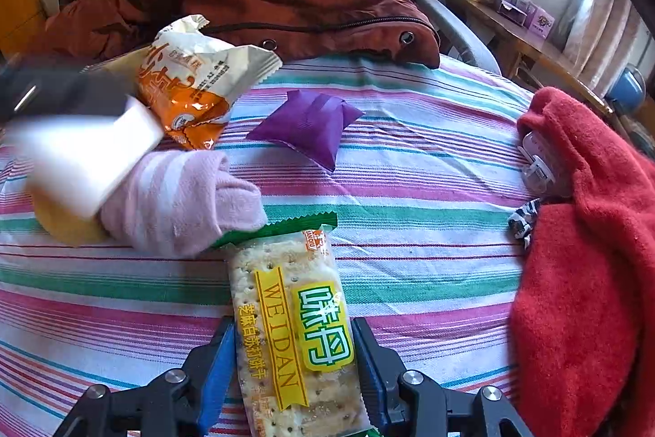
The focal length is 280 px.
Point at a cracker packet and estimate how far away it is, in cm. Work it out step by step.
Location: (294, 341)
Edges: (236, 351), (350, 328)
Size in the image = sqrt((350 - 236)^2 + (351 - 328)^2) = 116 px
Physical size: about 4.6 cm
Depth = focal length * physical size / size in the image = 280 * 4.6 / 116 = 11.1 cm
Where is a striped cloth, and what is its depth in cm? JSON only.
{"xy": [429, 250], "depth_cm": 14.1}
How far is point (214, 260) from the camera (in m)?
0.137
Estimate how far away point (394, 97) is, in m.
0.191
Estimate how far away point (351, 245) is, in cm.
14.3
